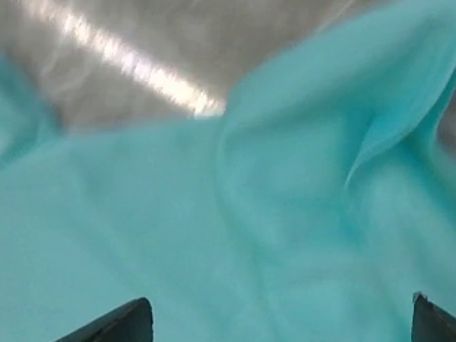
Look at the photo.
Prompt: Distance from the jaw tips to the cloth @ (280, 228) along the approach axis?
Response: 10.5 centimetres

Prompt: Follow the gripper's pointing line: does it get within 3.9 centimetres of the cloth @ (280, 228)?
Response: no

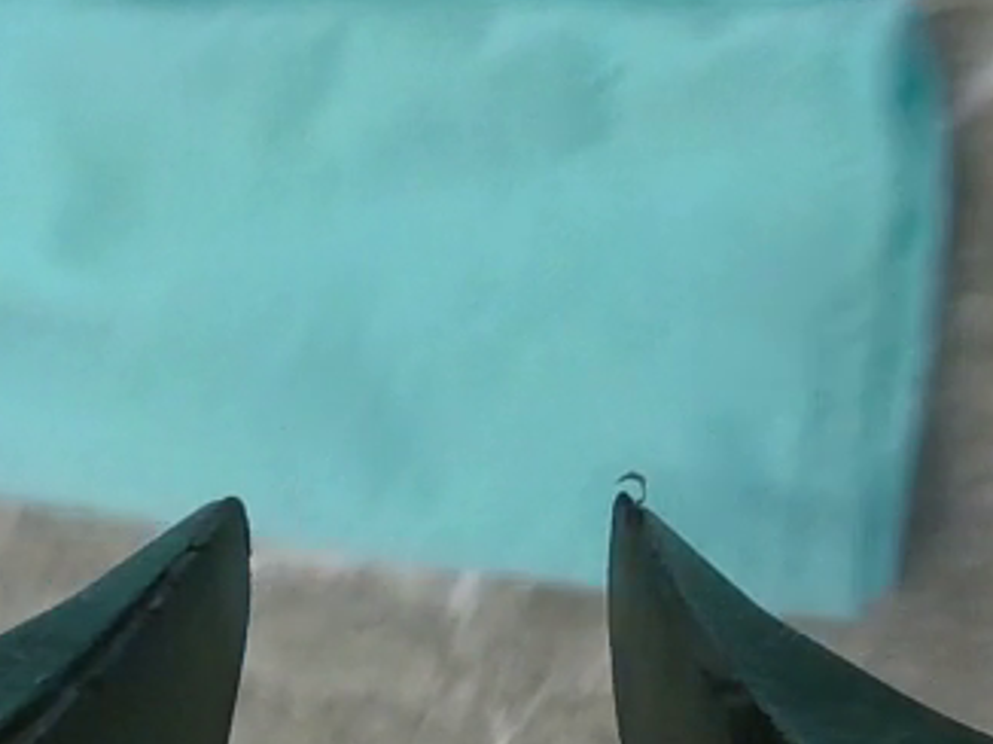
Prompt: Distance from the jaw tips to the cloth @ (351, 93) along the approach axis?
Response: 11.1 centimetres

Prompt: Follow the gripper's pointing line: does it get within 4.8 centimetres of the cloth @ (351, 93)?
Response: yes

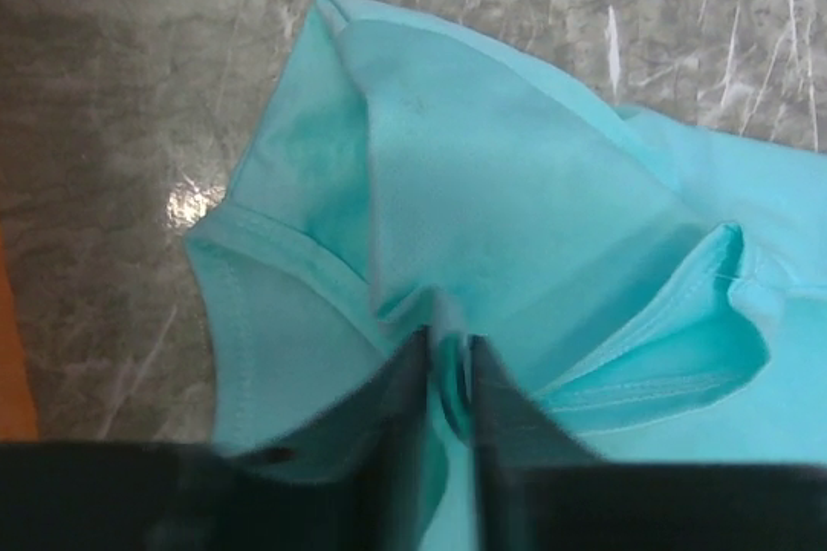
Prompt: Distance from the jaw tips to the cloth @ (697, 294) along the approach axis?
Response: 7.1 centimetres

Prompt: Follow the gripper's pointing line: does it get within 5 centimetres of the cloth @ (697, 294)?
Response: no

